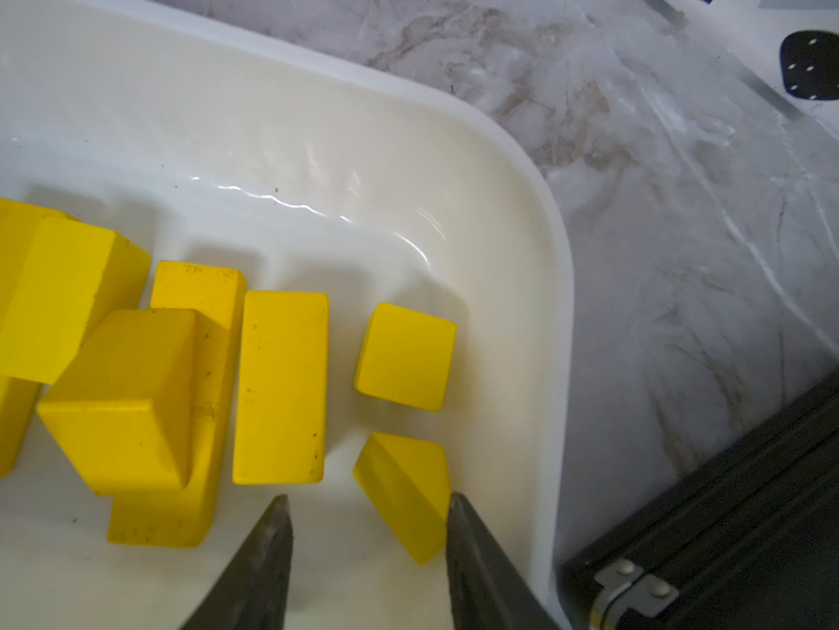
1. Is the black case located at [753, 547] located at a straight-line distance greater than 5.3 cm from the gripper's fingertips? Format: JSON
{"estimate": true}
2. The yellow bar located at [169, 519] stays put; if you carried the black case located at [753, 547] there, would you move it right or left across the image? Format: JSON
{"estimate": "left"}
